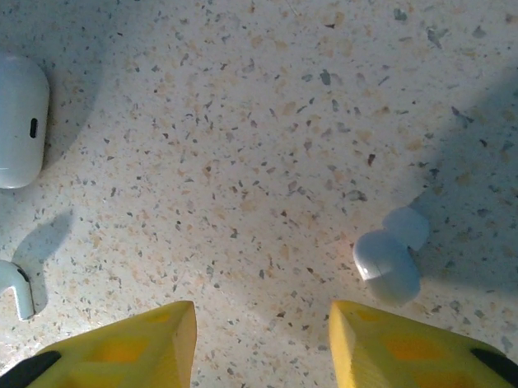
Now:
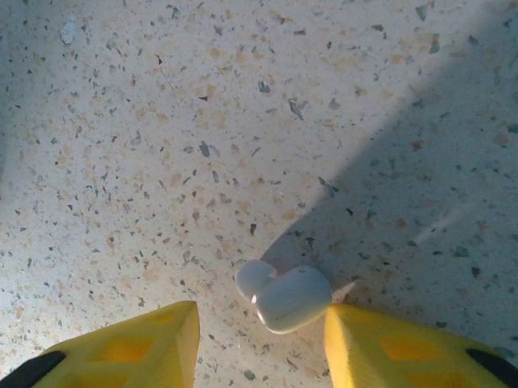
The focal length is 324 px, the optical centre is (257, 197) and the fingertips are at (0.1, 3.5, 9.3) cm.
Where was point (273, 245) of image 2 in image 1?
[392, 176]
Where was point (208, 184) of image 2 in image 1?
[326, 113]
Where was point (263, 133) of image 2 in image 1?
[393, 61]
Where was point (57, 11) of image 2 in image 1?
out of view
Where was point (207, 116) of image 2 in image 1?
[332, 44]
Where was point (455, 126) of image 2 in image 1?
out of view
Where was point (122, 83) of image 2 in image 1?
[239, 10]
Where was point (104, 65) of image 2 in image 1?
out of view
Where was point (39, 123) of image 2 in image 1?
[141, 50]
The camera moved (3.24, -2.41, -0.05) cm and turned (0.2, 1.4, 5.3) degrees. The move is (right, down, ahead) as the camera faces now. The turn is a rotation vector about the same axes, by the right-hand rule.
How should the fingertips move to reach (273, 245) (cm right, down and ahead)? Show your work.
Match in image 1: (392, 176)
Lens distortion: small
Corrected for the turn = (392, 176) rotated by (-0.2, -1.4, -5.3) degrees = (380, 165)
Shift in x = 380 − 273 = 107 px
Pixels from centre = 380 − 257 = 123 px
Depth = (focal length × move right − pixels from centre × move ahead) ÷ shift = (324 × 3.24 − 123 × (-0.05)) ÷ 107 = (1049.76 − (-6.15)) ÷ 107 = 1055.91 ÷ 107 = 9.9 cm
Right of the camera = (x − centre x) × depth ÷ focal length = (273 − 257) × 9.9 ÷ 324 = 0.5 cm
Down from the camera = (y − centre y) × depth ÷ focal length = (245 − 197) × 9.9 ÷ 324 = 1.5 cm
From the fingertips = (right, down, depth) − fingertips = (0.5, 1.5, 9.9) − (0.1, 3.5, 9.3) = (0.4, -2.0, 0.6) cm
Would the fingertips close on that exact spot? maybe
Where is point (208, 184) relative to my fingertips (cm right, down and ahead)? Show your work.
Match in image 1: (326, 113)
Lens distortion: small
Corrected for the turn = (326, 113) rotated by (-0.2, -1.4, -5.3) degrees = (310, 109)
Shift in x = 310 − 208 = 102 px
Pixels from centre = 310 − 257 = 53 px
Depth = (focal length × move right − pixels from centre × move ahead) ÷ shift = (324 × 3.24 − 53 × (-0.05)) ÷ 102 = (1049.76 − (-2.65)) ÷ 102 = 1052.41 ÷ 102 = 10.3 cm
Right of the camera = (x − centre x) × depth ÷ focal length = (208 − 257) × 10.3 ÷ 324 = -1.6 cm
Down from the camera = (y − centre y) × depth ÷ focal length = (184 − 197) × 10.3 ÷ 324 = -0.4 cm
From the fingertips = (right, down, depth) − fingertips = (-1.6, -0.4, 10.3) − (0.1, 3.5, 9.3) = (-1.7, -3.9, 1.0) cm
Would the fingertips close on that exact spot? no
